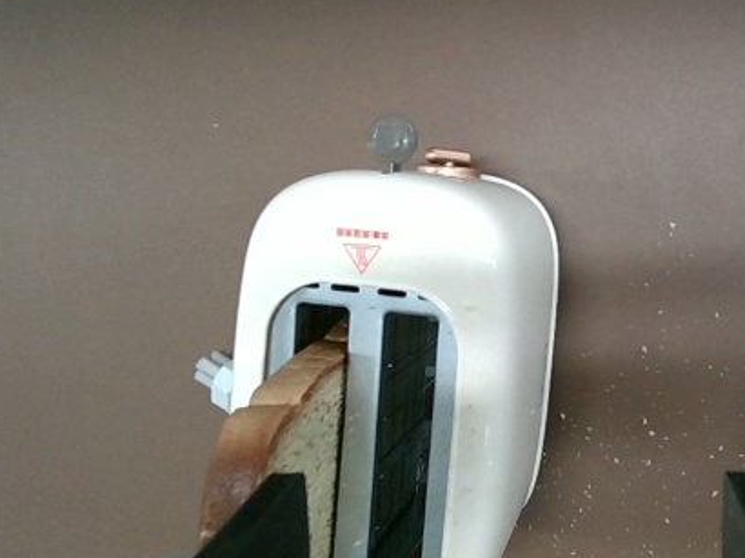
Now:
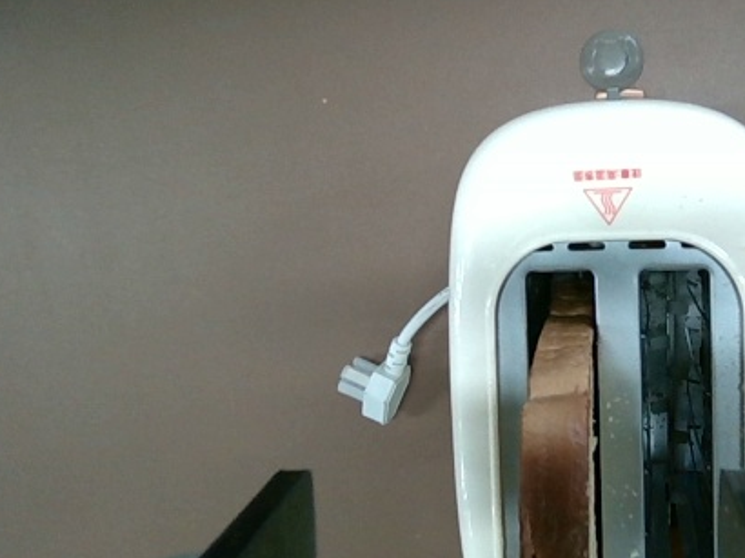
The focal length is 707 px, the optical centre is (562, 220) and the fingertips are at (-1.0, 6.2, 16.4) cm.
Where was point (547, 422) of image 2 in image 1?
[243, 424]
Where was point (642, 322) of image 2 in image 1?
[387, 354]
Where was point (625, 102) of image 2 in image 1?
[397, 175]
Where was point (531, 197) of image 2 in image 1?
[303, 244]
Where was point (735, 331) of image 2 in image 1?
[452, 371]
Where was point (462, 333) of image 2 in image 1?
[240, 345]
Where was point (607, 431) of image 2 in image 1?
[348, 439]
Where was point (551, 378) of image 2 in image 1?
[272, 391]
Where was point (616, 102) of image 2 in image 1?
[387, 175]
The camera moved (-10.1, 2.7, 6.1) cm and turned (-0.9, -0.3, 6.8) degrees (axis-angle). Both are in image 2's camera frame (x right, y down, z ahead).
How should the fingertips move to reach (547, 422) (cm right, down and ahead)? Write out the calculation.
In image 1: (243, 424)
Lens distortion: small
Corrected for the turn = (243, 424) rotated by (0.9, 0.3, -6.8) degrees = (274, 447)
Shift in x = 274 - 547 = -273 px
Pixels from centre = 274 - 562 = -288 px
Depth = (focal length * move right - pixels from centre * move ahead) / shift = (707 * (-10.1) - (-288) * 6.1) / (-273) = (-7140.7 - (-1756.8)) / (-273) = -5383.9 / (-273) = 19.7 cm
Right of the camera = (x - centre x) * depth / focal length = (547 - 562) * 19.7 / 707 = -0.4 cm
Down from the camera = (y - centre y) * depth / focal length = (422 - 220) * 19.7 / 707 = 5.6 cm
From the fingertips = (right, down, depth) - fingertips = (-0.4, 5.6, 19.7) - (-1.0, 6.2, 16.4) = (0.6, -0.6, 3.3) cm
Between the fingers? no
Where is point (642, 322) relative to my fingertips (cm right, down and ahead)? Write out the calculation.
In image 1: (387, 354)
Lens distortion: small
Corrected for the turn = (387, 354) rotated by (0.9, 0.3, -6.8) degrees = (408, 362)
Shift in x = 408 - 642 = -234 px
Pixels from centre = 408 - 562 = -154 px
Depth = (focal length * move right - pixels from centre * move ahead) / shift = (707 * (-10.1) - (-154) * 6.1) / (-234) = (-7140.7 - (-939.4)) / (-234) = -6201.3 / (-234) = 26.5 cm
Right of the camera = (x - centre x) * depth / focal length = (642 - 562) * 26.5 / 707 = 3.0 cm
Down from the camera = (y - centre y) * depth / focal length = (322 - 220) * 26.5 / 707 = 3.8 cm
From the fingertips = (right, down, depth) - fingertips = (3.0, 3.8, 26.5) - (-1.0, 6.2, 16.4) = (4.0, -2.4, 10.1) cm
Between the fingers? no
